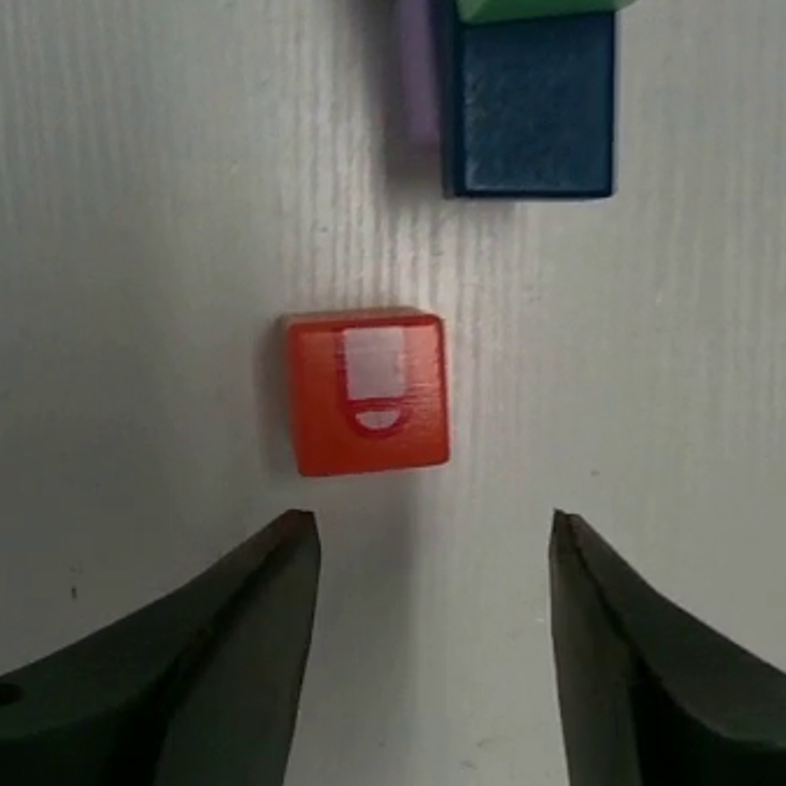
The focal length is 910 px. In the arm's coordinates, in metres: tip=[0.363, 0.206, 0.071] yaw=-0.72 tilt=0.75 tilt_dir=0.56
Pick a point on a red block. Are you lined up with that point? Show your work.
Red block: pixel (368, 384)
Where the gripper would land if lowered vertically: (375, 463)
Error right in the image ≈ -0.006 m
Error up in the image ≈ 0.022 m
Image right, in the arm's axes = (cos(yaw), sin(yaw)) = (cos(-0.72), sin(-0.72)) = (0.752, -0.659)
Image up, in the arm's axes = (-sin(yaw), cos(yaw)) = (0.659, 0.752)
Move = error right × image right + error up × image up = -0.006 × (0.752, -0.659) + 0.022 × (0.659, 0.752) = (0.010, 0.020) m
Target = tip + move = (0.363, 0.206) + (0.010, 0.020) = (0.373, 0.226) m
Distance to move = √(0.010² + 0.020²) = 0.022 m
Lined up (within 0.02 m)? 0.022 ≥ 0.02, so no
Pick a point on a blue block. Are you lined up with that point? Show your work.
Blue block: pixel (529, 89)
Where the gripper would land if lowered vertically: (375, 463)
Error right in the image ≈ 0.020 m
Error up in the image ≈ 0.073 m
Image right, in the arm's axes = (cos(yaw), sin(yaw)) = (cos(-0.72), sin(-0.72)) = (0.752, -0.659)
Image up, in the arm's axes = (-sin(yaw), cos(yaw)) = (0.659, 0.752)
Move = error right × image right + error up × image up = 0.020 × (0.752, -0.659) + 0.073 × (0.659, 0.752) = (0.063, 0.042) m
Target = tip + move = (0.363, 0.206) + (0.063, 0.042) = (0.426, 0.248) m
Distance to move = √(0.063² + 0.042²) = 0.076 m
Lined up (within 0.02 m)? 0.076 ≥ 0.02, so no
